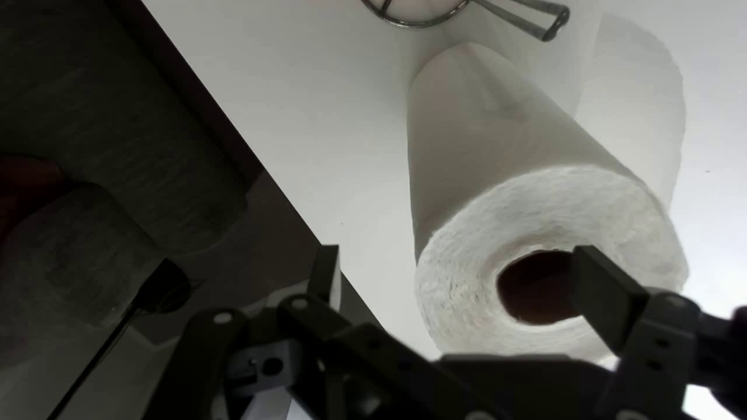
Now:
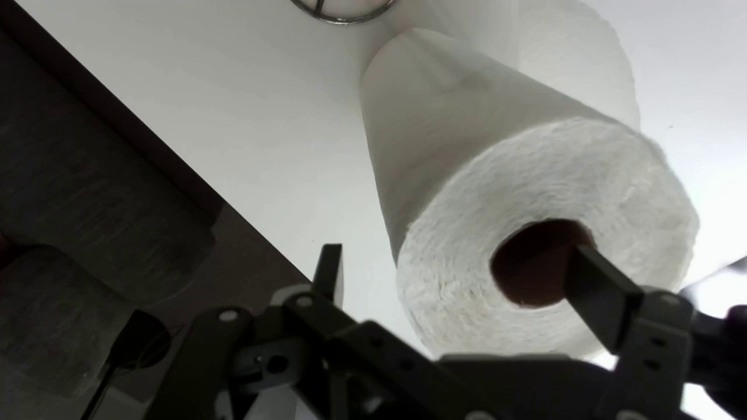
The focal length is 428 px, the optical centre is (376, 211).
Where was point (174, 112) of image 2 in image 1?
[235, 86]
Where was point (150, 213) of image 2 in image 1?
[194, 170]
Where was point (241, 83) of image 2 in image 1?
[300, 68]
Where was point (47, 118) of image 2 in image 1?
[116, 67]
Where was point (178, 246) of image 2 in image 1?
[214, 206]
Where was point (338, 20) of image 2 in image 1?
[401, 22]
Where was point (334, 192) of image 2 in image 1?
[369, 183]
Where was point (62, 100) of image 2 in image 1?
[131, 53]
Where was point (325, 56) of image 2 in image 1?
[382, 55]
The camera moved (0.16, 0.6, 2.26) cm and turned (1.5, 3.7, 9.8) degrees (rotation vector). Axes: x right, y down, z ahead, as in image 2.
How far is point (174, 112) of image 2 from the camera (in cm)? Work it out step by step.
Match in image 1: (235, 86)
Lens distortion: small
Corrected for the turn = (235, 86) rotated by (-1.5, -3.7, -9.8) degrees = (186, 124)
Shift in x = 186 - 174 = 12 px
Pixels from centre = 186 - 376 = -190 px
Depth = (focal length · move right - pixels from centre · move ahead) / shift = (428 · 0.16 - (-190) · 2.26) / 12 = (68.48 - (-429.4)) / 12 = 497.88 / 12 = 41.5 cm
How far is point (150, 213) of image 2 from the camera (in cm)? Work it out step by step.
Match in image 1: (194, 170)
Lens distortion: small
Corrected for the turn = (194, 170) rotated by (-1.5, -3.7, -9.8) degrees = (157, 215)
Shift in x = 157 - 150 = 7 px, too small to triangulate
Estimated depth ≈ 85.9 cm
